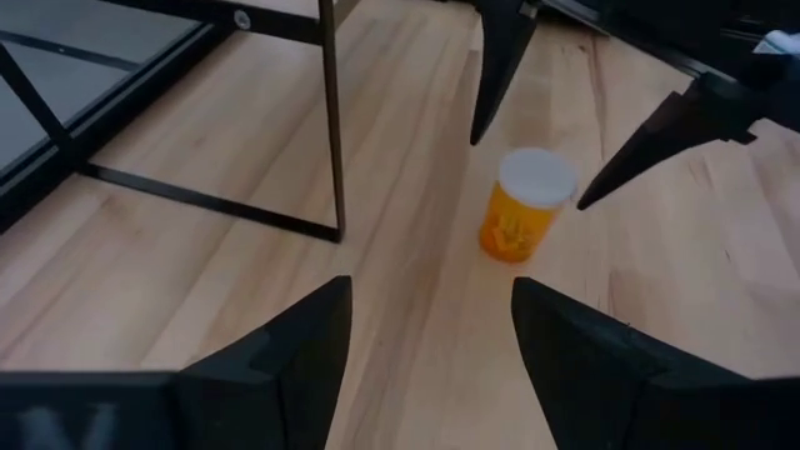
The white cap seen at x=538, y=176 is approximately 4.5 cm in width.
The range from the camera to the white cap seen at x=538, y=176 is 23.2 cm.
